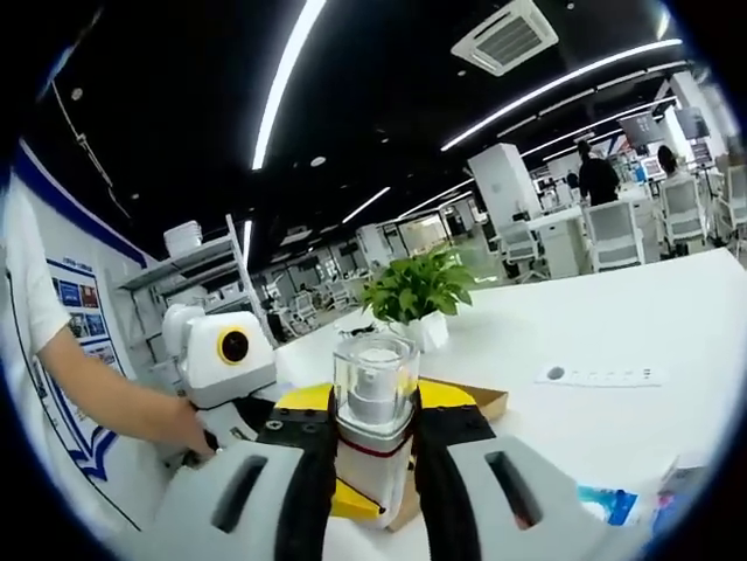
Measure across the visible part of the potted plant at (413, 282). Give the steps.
Physical size ≈ 25.0 cm
Endpoints: (389, 265), (456, 313)
Size in the image = √((456 - 389)² + (313 - 265)²) = 82 px
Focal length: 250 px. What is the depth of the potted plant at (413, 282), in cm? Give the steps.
Distance from the camera = focal length · physical size / size in the image = 250 · 25.0 / 82 = 76.2 cm
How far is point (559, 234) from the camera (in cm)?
234.2
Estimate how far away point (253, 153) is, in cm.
210.5
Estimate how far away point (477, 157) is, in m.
4.856
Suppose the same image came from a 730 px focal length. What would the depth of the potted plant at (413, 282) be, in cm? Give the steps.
Distance from the camera = focal length · physical size / size in the image = 730 · 25.0 / 82 = 222.6 cm
